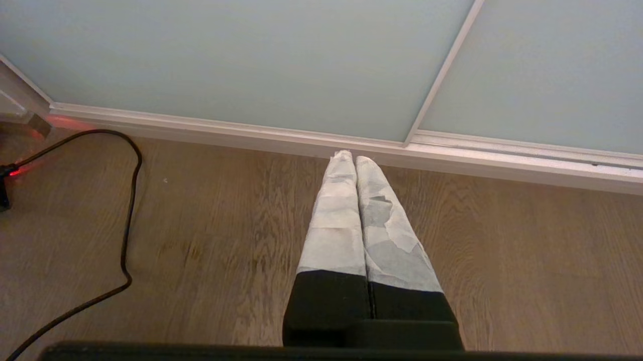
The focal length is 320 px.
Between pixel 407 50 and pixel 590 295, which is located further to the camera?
pixel 590 295

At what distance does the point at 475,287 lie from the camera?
2.224 ft

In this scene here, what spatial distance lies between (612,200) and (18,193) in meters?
1.41

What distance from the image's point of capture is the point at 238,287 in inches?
25.64

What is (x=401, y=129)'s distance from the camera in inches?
26.81

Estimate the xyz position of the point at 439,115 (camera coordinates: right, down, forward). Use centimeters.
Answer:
(22.5, -12.5, 61.5)

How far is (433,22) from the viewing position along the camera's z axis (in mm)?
436

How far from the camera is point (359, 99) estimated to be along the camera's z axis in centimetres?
60.1

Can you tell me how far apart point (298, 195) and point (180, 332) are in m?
0.36

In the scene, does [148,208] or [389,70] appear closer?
[389,70]

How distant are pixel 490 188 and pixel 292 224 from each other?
1.585 ft

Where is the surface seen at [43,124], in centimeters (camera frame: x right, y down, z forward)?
(-66.1, -13.2, 75.6)

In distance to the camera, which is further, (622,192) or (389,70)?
(622,192)

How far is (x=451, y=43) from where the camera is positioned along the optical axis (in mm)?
465

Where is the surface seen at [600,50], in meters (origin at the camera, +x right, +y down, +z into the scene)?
(0.397, -0.184, 0.452)

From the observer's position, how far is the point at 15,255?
2.157ft

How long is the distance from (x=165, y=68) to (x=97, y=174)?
338 millimetres

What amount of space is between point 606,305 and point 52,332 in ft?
3.70

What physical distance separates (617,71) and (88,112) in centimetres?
102.2

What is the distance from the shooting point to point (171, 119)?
73.6cm

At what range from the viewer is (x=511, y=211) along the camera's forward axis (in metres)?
0.76
